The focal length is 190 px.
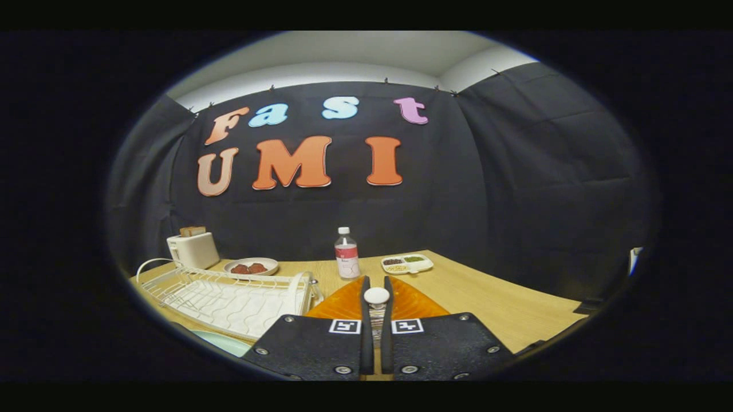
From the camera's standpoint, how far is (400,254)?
78.0cm

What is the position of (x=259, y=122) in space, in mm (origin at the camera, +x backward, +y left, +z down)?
(-676, 534, -504)

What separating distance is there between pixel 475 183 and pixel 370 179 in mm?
545

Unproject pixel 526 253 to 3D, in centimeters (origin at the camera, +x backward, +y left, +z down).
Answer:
(-61.5, -71.5, 21.1)

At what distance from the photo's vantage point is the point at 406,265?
0.558m

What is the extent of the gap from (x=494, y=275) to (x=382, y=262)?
0.632 metres

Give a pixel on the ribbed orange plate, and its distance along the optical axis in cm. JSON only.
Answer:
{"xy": [409, 304], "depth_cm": 9.2}

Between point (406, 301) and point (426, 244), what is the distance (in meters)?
0.777

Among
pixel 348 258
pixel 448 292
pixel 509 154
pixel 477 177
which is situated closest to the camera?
pixel 448 292

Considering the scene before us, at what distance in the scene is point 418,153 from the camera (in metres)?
0.819

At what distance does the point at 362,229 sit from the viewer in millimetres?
769

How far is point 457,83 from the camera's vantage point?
875 millimetres

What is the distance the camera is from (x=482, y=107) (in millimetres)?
731

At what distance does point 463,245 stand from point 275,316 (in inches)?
34.23

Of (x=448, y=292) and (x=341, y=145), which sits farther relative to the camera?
(x=341, y=145)

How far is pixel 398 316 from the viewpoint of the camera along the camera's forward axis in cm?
7.9

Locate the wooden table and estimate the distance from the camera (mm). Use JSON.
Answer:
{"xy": [504, 309], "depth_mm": 244}

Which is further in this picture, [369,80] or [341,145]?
[369,80]

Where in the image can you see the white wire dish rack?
(229, 294)

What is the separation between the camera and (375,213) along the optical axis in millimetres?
780
